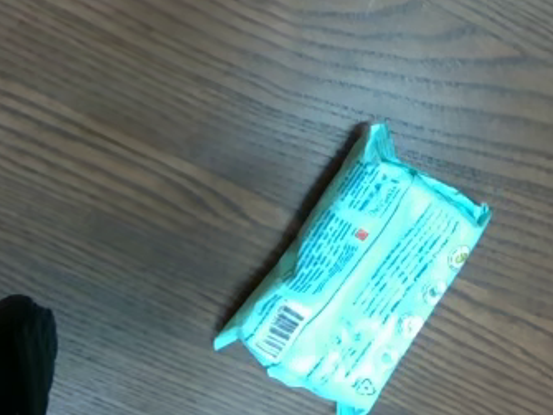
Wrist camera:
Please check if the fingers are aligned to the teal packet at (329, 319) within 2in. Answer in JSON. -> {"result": false}
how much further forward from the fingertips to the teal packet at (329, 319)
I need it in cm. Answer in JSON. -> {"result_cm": 11.4}
